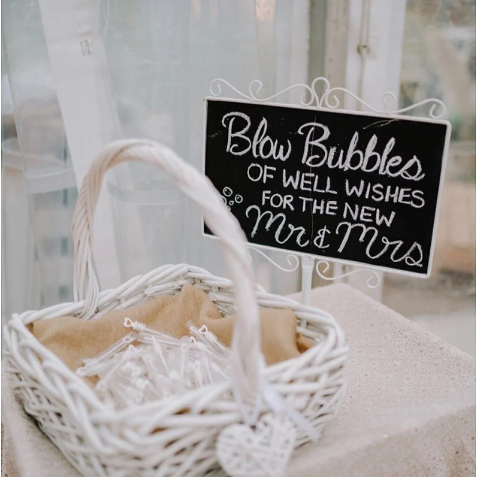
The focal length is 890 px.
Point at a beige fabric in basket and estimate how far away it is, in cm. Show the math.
Pixel: (166, 322)
Edges: (30, 329), (296, 324)
Apparent size = √((296 - 30)² + (329 - 324)²) = 266 px
Real size ≈ 26.6 cm
Depth = focal length × real size / apparent size = 890 × 26.6 / 266 = 89.0 cm
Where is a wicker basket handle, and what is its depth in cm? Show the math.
Pixel: (212, 220)
Edges: (99, 153), (260, 363)
Apparent size = √((260 - 99)² + (363 - 153)²) = 265 px
Real size ≈ 22.5 cm
Depth = focal length × real size / apparent size = 890 × 22.5 / 265 = 75.6 cm
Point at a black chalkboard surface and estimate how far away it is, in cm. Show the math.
Pixel: (329, 180)
Edges: (206, 147), (436, 209)
Apparent size = √((436 - 206)² + (209 - 147)²) = 238 px
Real size ≈ 26.2 cm
Depth = focal length × real size / apparent size = 890 × 26.2 / 238 = 98.0 cm
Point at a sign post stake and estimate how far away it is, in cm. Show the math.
Pixel: (307, 277)
Edges: (305, 304), (307, 255)
Apparent size = √((307 - 305)² + (304 - 255)²) = 49 px
Real size ≈ 5.7 cm
Depth = focal length × real size / apparent size = 890 × 5.7 / 49 = 103.5 cm
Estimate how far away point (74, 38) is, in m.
1.13
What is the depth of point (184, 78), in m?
1.22
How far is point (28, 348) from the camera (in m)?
0.82
